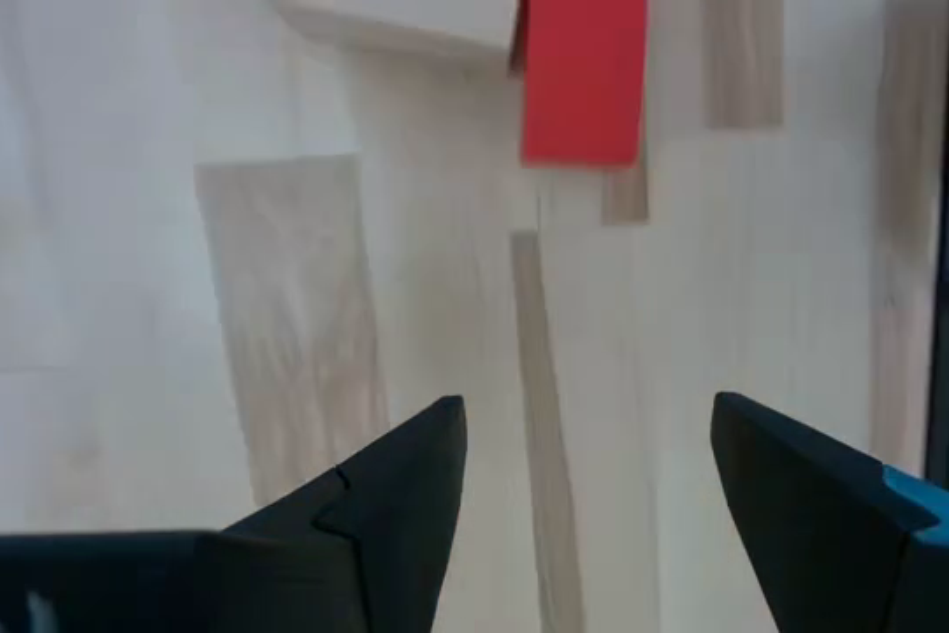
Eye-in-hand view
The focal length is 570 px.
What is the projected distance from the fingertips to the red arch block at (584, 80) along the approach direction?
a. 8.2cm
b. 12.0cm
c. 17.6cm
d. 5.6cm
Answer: d.
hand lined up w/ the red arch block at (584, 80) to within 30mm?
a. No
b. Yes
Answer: a.
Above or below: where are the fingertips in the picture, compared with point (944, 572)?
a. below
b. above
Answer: b.
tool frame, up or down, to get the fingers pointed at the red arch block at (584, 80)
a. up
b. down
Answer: a.
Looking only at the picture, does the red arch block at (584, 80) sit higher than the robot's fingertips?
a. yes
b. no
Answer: a.
